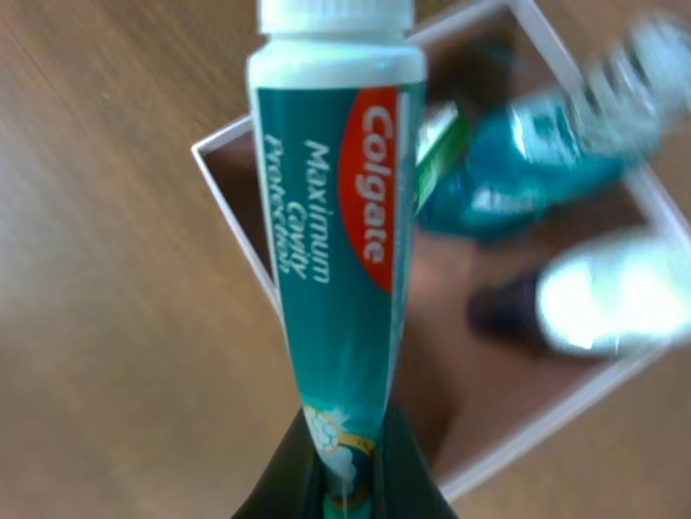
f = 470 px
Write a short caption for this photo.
A gripper holds a tube of Colgate toothpaste above an open box on a wooden surface.
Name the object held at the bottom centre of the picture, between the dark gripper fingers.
A Colgate toothpaste tube
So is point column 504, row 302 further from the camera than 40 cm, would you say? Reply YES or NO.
NO
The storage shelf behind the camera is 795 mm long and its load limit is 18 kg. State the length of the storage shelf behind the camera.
The storage shelf is 795 mm long.
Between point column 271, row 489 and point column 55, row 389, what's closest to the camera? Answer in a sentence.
Of point column 271, row 489 and point column 55, row 389, the one in front from the camera's view is point column 271, row 489.
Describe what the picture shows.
A dark gripper holds a green and red toothpaste tube with a white cap, while a blurred open box containing a teal bottle and other items sits on a brown wood-grain surface behind it.
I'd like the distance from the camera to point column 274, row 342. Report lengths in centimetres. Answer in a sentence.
Relative to the camera, point column 274, row 342 sits at a depth of 29.2 cm.
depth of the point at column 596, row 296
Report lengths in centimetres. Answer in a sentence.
The point at column 596, row 296 has a depth from the camera of 20.3 cm.
